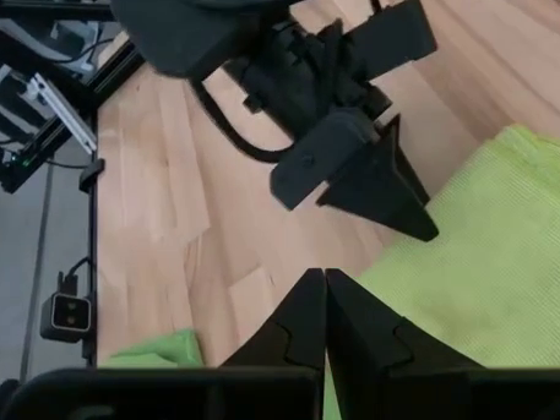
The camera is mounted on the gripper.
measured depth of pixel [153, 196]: 51.4 centimetres
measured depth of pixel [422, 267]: 27.8 centimetres
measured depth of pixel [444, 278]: 26.7 centimetres
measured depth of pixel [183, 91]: 57.7 centimetres
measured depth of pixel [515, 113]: 28.4 centimetres
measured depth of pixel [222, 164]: 45.5 centimetres
